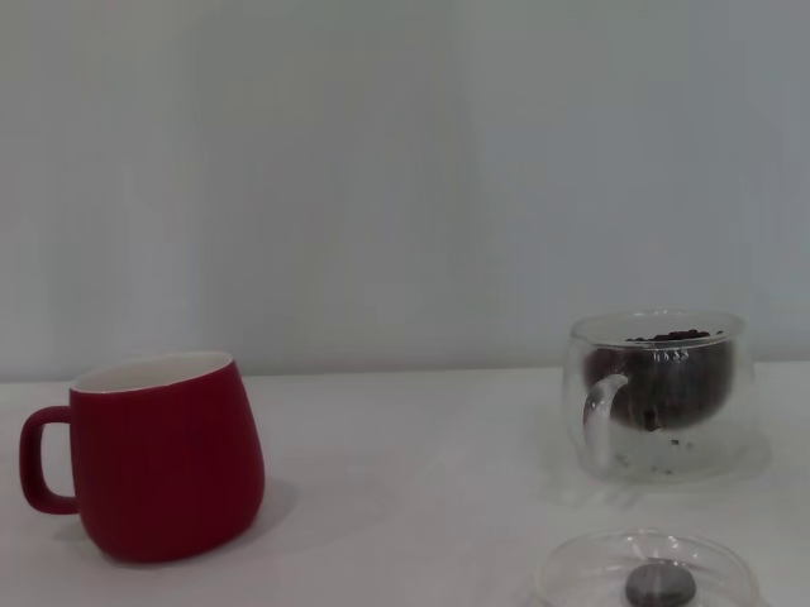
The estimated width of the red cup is 120 millimeters.
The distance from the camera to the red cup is 349 millimeters.
